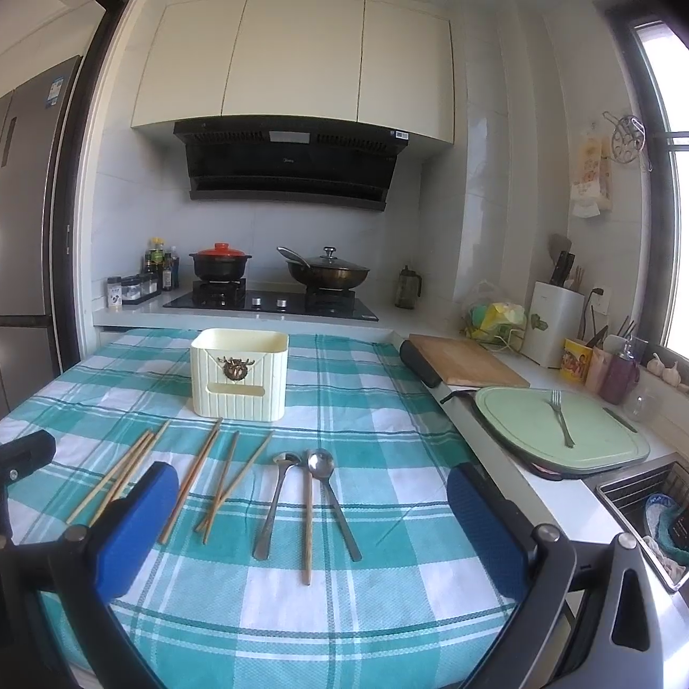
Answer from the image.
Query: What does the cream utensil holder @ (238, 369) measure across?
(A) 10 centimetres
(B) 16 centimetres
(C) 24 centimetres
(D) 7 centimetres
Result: B
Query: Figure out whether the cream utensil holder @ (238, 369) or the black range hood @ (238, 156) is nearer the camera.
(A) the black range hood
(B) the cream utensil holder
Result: B
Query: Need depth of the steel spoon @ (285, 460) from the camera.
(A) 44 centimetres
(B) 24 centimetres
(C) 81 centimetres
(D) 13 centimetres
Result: A
